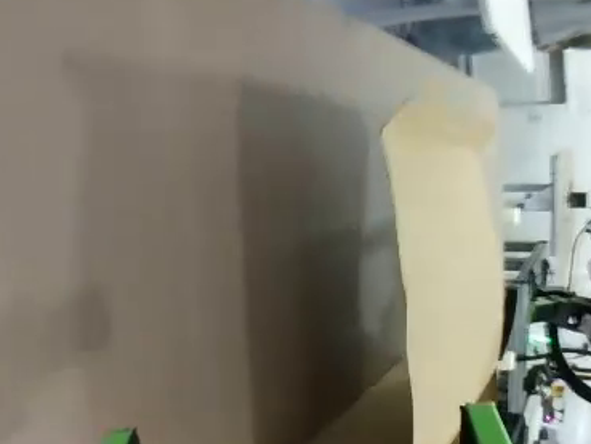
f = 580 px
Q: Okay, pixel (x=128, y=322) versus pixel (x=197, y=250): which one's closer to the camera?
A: When pixel (x=128, y=322) and pixel (x=197, y=250) are compared by distance to the camera, the closer is pixel (x=128, y=322).
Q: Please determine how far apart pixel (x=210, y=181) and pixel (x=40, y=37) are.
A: Taking depth into account, pixel (x=210, y=181) and pixel (x=40, y=37) are 10.6 centimetres apart.
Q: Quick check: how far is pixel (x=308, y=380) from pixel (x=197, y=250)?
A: Measured in 3D, the distance from pixel (x=308, y=380) to pixel (x=197, y=250) is 13.2 centimetres.
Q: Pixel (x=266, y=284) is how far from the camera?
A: Pixel (x=266, y=284) lies at roughly 30.3 centimetres from the camera.
